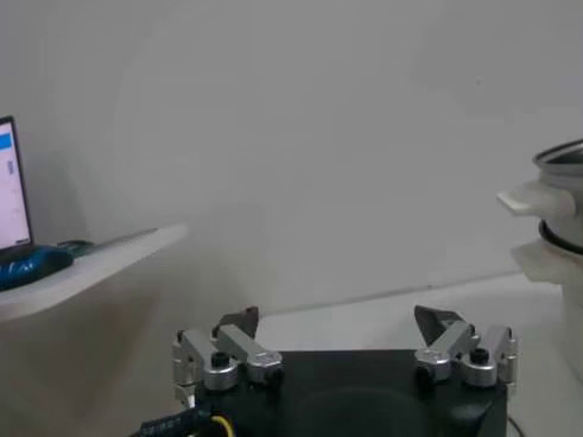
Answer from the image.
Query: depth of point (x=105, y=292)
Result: Approx. 82.5 cm
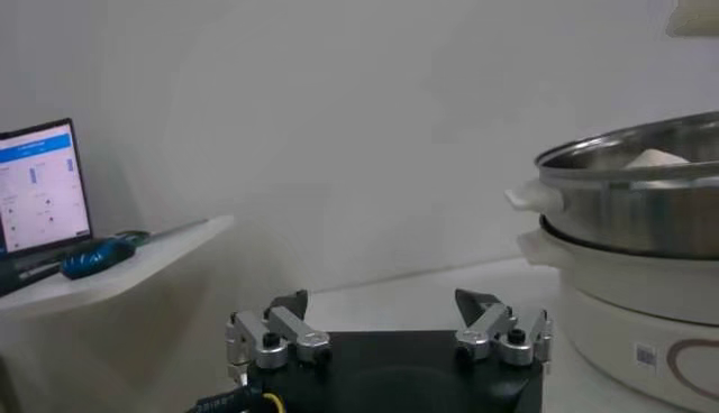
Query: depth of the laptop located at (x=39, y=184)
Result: Approx. 71.7 cm
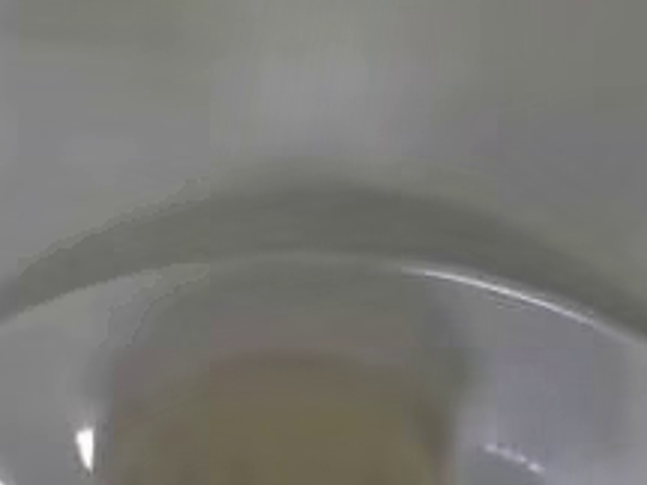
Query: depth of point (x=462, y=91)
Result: Approx. 26.3 cm
